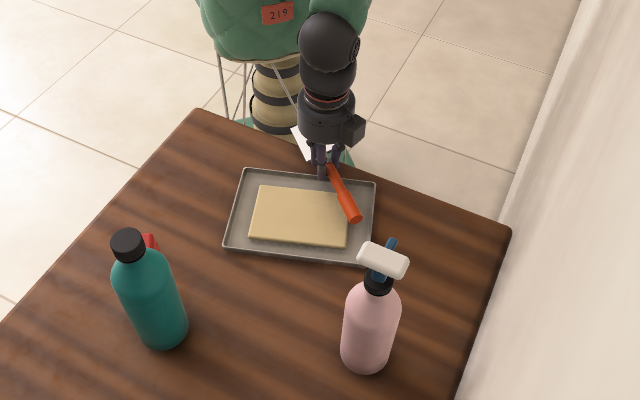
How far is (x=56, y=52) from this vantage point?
7.844ft

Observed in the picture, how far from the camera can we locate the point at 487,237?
911 millimetres

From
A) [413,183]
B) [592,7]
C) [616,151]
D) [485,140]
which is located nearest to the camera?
[616,151]

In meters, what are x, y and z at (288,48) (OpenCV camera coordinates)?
(-0.066, -0.319, 1.239)

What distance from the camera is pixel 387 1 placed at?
8.714 feet

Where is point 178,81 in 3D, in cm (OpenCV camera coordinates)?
(-55.3, -46.3, 230.1)

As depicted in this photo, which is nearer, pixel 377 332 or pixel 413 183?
pixel 377 332

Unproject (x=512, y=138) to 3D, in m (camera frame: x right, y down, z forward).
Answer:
(0.704, -0.225, 2.154)

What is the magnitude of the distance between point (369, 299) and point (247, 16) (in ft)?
2.330

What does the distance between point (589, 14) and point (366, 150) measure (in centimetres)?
90.8

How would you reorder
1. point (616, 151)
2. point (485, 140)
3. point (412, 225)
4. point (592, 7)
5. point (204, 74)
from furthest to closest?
1. point (204, 74)
2. point (485, 140)
3. point (592, 7)
4. point (412, 225)
5. point (616, 151)

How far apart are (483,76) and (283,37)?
137.2 centimetres

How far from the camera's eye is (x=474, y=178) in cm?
203.4

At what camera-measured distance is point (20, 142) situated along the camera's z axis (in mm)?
2089

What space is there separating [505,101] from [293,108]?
109.4 centimetres

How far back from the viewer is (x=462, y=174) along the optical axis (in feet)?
6.704

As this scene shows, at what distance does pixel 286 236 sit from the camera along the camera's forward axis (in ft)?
2.918

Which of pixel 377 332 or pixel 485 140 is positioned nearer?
pixel 377 332

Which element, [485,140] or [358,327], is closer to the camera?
[358,327]

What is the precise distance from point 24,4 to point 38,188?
1.086 m

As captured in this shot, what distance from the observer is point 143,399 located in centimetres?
74.8

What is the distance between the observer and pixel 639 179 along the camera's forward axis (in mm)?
258

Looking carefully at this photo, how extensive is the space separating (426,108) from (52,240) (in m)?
1.388
